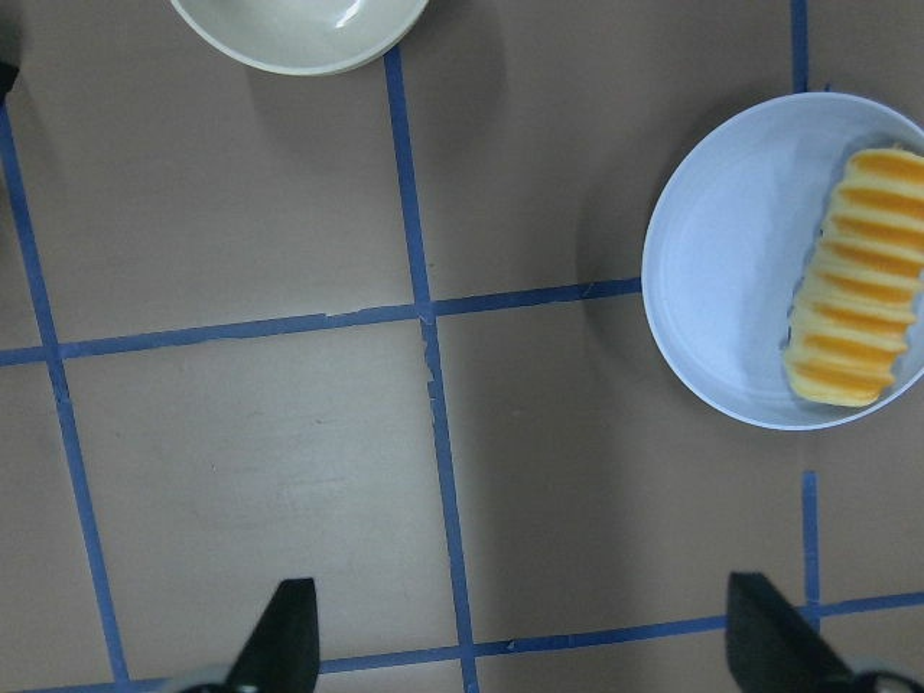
To center on the bread, the arm must translate right.
Along the camera's viewing axis, the bread is 15 inches out.
